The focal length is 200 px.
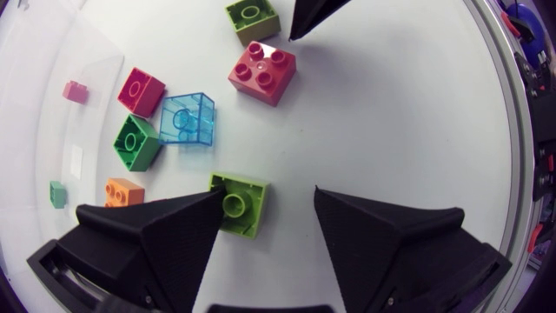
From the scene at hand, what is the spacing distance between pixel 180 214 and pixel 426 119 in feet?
0.517

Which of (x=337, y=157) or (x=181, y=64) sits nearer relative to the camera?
(x=337, y=157)

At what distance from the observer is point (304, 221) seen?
0.376 ft

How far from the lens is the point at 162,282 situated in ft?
0.141

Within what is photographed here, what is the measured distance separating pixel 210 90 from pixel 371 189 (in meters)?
0.130

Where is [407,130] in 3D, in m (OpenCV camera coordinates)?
(0.095, -0.007, 0.111)

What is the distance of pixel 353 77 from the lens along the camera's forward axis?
12.2 centimetres

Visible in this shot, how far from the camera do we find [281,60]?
10.7 centimetres

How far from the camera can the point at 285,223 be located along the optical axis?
11.6 cm

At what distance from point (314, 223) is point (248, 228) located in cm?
4.1

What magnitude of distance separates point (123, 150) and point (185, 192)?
0.205ft

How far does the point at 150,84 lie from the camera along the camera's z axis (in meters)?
0.125

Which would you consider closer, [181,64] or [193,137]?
[193,137]

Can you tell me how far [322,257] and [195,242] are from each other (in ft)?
0.277

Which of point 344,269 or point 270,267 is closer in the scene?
point 344,269

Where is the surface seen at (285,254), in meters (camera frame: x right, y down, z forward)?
(0.010, 0.073, 0.113)

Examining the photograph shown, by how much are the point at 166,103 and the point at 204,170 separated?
0.053 meters

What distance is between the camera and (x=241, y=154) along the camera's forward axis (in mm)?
127

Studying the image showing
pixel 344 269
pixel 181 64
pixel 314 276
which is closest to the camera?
pixel 344 269

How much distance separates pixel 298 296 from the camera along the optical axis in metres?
0.107

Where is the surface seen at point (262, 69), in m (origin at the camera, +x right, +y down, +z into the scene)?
(-0.004, -0.044, 0.113)

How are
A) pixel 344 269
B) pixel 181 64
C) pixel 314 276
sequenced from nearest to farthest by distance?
pixel 344 269, pixel 314 276, pixel 181 64

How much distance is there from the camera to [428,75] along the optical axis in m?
0.113
